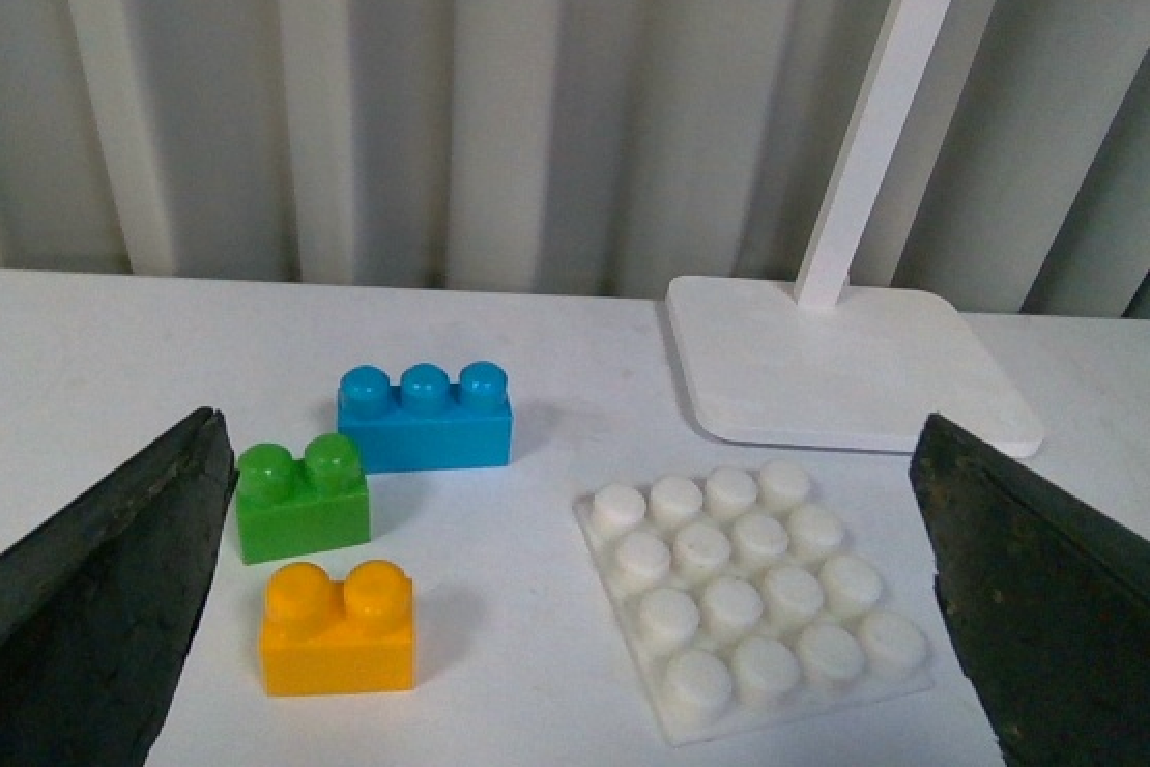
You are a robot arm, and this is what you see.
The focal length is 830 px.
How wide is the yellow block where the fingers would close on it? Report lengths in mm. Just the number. 62
